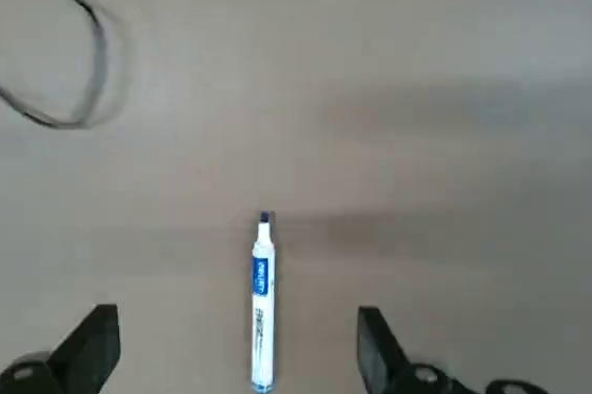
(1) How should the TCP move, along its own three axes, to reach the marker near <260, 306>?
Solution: right by 0.5 cm, down by 5.9 cm, forward by 13.5 cm
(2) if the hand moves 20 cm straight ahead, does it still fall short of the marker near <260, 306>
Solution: no
